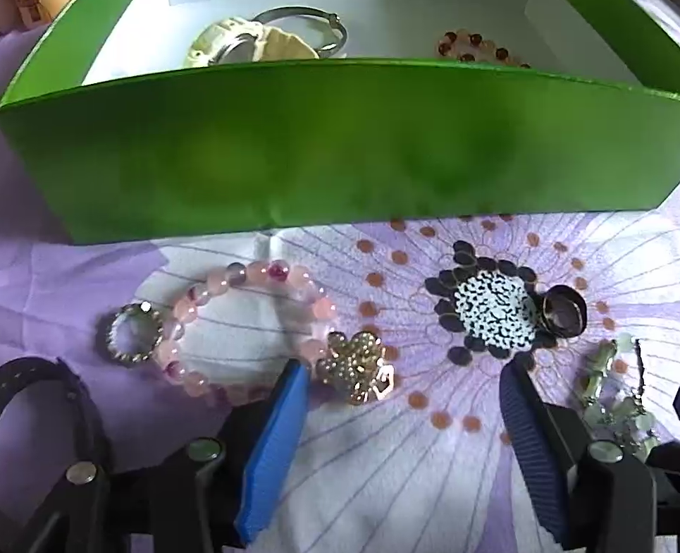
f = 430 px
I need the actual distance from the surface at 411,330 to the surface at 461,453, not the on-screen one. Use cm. 4.5 cm
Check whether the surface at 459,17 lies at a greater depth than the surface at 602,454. Yes
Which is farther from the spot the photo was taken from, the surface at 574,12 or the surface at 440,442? The surface at 574,12
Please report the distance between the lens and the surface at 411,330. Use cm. 14.5 cm
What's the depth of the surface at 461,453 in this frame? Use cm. 12.6 cm
